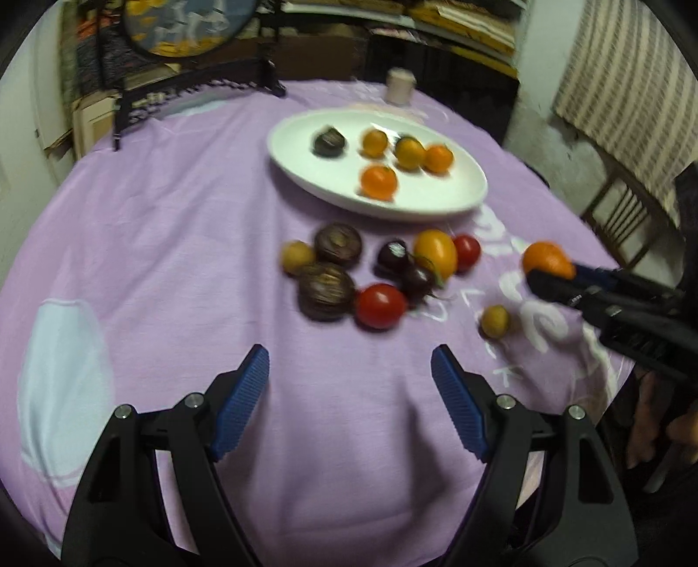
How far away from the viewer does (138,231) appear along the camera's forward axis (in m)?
0.192

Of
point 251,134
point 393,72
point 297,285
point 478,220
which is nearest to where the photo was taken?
point 297,285

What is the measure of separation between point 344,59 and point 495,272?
4.094 ft

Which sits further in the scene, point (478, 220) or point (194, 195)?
point (478, 220)

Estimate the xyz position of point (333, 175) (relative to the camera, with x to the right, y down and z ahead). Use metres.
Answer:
(-0.016, -0.108, 0.271)

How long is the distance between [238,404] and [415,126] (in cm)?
41.0

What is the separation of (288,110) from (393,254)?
400mm

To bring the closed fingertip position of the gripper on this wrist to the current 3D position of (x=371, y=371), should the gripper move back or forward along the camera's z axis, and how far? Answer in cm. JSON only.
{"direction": "forward", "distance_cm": 2.4}

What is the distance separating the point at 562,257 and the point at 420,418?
0.462 ft

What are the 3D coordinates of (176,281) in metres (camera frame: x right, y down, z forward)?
(-0.126, 0.003, 0.167)

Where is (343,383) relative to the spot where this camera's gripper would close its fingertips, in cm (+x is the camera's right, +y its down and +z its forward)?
(-0.3, 2.7, 1.6)

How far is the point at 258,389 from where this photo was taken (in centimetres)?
10.3

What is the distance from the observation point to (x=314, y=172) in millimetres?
269

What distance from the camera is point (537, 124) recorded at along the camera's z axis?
1126 millimetres

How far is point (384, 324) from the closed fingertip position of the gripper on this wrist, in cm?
4.0

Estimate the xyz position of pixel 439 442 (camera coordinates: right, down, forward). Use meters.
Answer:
(0.053, 0.096, 0.127)

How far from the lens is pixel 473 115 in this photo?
119.7cm

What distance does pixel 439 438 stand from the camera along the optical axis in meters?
0.130

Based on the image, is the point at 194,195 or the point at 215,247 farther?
the point at 194,195

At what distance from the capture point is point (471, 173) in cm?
29.4

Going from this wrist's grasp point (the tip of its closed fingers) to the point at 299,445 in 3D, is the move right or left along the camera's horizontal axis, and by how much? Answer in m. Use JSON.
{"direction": "left", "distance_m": 0.025}

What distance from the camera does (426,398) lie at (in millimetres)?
147

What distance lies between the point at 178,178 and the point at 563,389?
0.427 meters

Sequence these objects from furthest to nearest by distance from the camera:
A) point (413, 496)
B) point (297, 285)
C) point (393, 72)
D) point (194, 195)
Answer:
point (393, 72), point (194, 195), point (297, 285), point (413, 496)

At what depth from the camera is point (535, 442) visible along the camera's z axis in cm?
5.7

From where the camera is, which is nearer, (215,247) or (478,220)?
(215,247)

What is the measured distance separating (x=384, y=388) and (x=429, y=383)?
29mm
